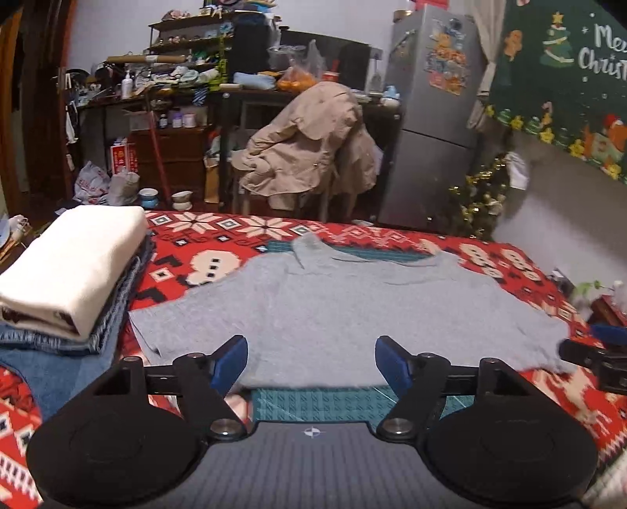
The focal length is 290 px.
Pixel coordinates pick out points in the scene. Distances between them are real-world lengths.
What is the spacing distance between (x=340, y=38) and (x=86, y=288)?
205.2 cm

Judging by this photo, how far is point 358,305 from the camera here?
0.347m

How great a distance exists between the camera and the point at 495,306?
37.9cm

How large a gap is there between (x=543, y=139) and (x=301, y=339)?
1285 mm

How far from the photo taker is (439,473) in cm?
4.3

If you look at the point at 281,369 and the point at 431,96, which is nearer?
the point at 281,369

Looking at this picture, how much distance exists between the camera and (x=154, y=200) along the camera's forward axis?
1.598 metres

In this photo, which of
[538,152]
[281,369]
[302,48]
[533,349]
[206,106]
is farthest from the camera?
[206,106]

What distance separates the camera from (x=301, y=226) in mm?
519

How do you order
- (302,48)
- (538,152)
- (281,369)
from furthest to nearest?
(302,48)
(538,152)
(281,369)

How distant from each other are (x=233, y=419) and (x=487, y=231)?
1727mm

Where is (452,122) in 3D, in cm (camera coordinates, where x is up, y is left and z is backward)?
(86.3, -79.0, -135.6)

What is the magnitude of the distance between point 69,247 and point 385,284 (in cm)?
39.9

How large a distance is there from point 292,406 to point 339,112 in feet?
3.099

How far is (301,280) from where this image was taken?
36.8cm

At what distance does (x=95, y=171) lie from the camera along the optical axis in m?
1.552

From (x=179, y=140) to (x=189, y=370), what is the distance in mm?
1780

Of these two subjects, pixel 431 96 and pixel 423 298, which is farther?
pixel 431 96

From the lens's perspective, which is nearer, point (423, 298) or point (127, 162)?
point (423, 298)

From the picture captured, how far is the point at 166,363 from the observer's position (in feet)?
0.785

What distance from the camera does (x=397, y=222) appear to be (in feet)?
5.720

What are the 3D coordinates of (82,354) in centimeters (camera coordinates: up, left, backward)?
(-7.6, 21.8, -20.5)

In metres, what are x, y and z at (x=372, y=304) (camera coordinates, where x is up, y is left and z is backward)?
(-0.036, -0.073, -0.350)
